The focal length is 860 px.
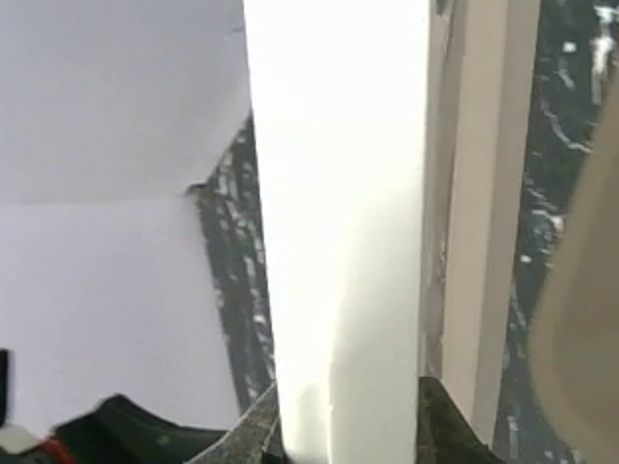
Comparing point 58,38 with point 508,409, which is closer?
point 508,409

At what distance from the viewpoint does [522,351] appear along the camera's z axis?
1.690 ft

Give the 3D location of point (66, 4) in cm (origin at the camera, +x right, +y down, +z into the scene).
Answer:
(-19.1, -17.9, 72.1)

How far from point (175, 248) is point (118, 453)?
2.038 ft

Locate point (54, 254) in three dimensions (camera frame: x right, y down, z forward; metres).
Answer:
(-0.287, 0.028, 1.018)

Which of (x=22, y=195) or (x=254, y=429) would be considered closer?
(x=254, y=429)

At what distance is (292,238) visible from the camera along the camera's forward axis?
87 millimetres

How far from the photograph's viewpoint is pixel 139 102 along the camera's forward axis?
0.88 m

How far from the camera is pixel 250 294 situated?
927 mm

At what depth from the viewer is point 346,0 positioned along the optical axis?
76 mm

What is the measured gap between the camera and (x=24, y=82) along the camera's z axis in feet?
2.66

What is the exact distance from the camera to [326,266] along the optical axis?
3.44 inches

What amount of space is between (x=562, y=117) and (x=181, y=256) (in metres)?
0.67

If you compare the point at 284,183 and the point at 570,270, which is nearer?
the point at 284,183

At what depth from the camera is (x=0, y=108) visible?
0.84m

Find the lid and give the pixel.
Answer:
[342, 106]
